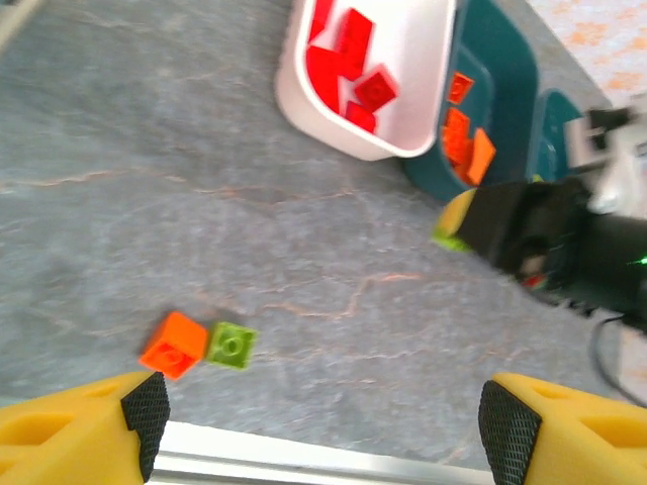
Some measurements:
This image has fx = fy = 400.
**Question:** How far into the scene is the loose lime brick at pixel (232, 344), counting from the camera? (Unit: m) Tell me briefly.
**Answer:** Looks like 0.309 meters.

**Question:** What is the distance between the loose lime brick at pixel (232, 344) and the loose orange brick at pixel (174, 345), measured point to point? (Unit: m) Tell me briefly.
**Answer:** It comes to 0.048 meters.

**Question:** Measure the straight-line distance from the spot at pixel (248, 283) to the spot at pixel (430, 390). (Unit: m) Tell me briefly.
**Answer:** Approximately 0.252 meters.

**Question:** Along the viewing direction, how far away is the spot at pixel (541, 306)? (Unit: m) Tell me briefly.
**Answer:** The spot at pixel (541, 306) sits about 0.583 meters away.

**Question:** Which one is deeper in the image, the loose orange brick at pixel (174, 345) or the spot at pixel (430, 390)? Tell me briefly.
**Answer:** My answer is the spot at pixel (430, 390).

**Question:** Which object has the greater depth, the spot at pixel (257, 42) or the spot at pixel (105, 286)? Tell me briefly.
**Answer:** The spot at pixel (257, 42) is the more distant one.

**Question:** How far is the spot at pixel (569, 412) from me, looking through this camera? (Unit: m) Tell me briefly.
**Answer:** The camera is 0.069 meters from the spot at pixel (569, 412).

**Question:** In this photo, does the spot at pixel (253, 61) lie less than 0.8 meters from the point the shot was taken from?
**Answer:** yes

